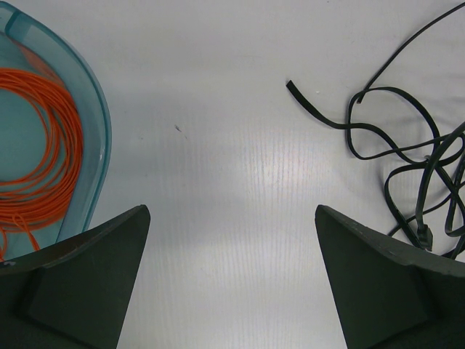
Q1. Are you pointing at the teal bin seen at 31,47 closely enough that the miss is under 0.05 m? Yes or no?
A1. no

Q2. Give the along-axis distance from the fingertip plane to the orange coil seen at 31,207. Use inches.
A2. 2.0 in

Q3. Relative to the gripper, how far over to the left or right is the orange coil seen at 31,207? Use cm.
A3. 17.1 cm left

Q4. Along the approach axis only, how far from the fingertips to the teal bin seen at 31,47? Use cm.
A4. 8.2 cm

